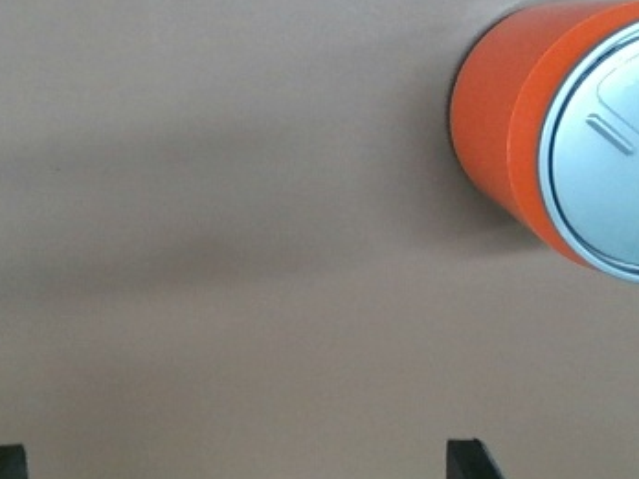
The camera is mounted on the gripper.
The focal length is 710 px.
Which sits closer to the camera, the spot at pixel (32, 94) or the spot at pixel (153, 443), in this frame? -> spot at pixel (32, 94)
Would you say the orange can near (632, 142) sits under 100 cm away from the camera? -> yes
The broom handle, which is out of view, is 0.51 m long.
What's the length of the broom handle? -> 0.51 m
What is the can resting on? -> The can is on a plain, greyish-beige surface.
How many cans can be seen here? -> Just one
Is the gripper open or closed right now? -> The gripper is open, with its two dark fingertips well apart.
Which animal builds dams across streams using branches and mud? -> Beavers build dams across streams using branches and mud.
